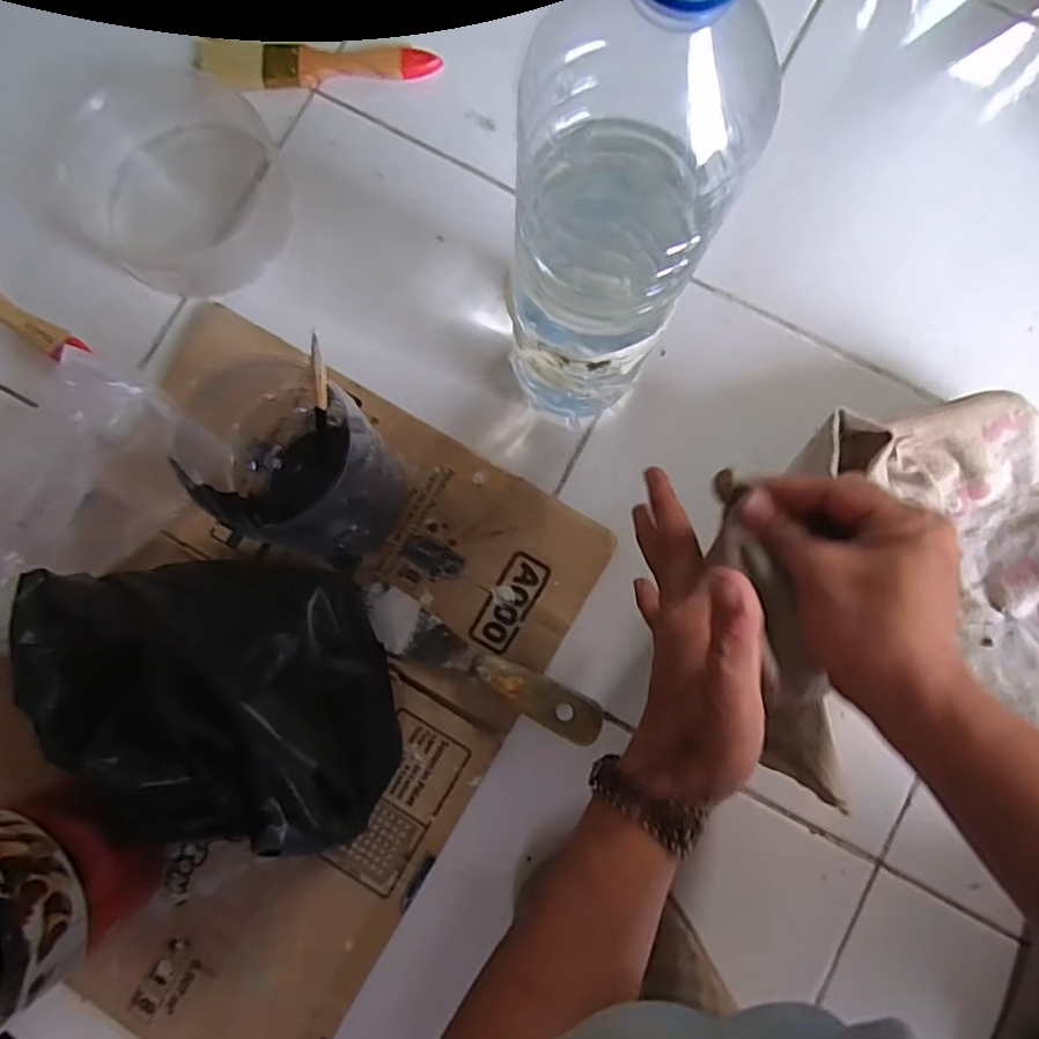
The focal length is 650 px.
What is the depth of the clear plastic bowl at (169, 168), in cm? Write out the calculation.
Edge pixels: (47, 182), (289, 184)
True span ≈ 16.9 cm
Span in pixels = √((289 - 47)² + (184 - 182)²) = 242 px
Distance from the camera = focal length · true span / span in pixels = 650 · 16.9 / 242 = 45.4 cm
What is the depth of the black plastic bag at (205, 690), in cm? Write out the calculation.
Edge pixels: (14, 705), (395, 705)
True span ≈ 21.7 cm
Span in pixels = 395 - 14 = 381 px
Distance from the camera = focal length · true span / span in pixels = 650 · 21.7 / 381 = 37.0 cm
